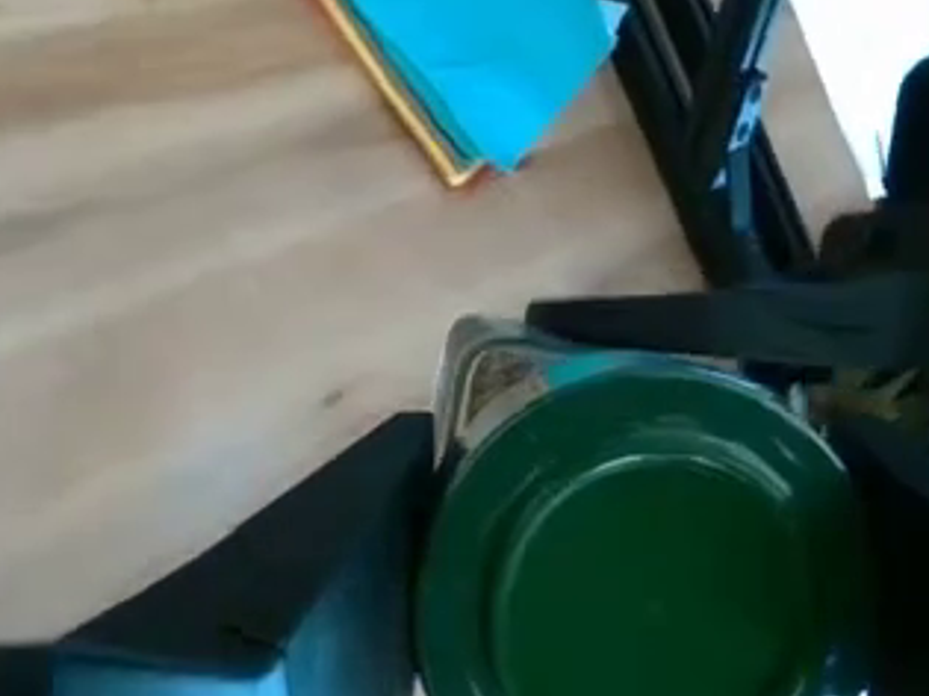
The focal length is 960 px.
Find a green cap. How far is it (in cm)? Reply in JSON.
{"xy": [647, 550], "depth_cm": 8.6}
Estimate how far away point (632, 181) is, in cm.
46.3
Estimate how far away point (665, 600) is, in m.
0.086
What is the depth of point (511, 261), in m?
0.401
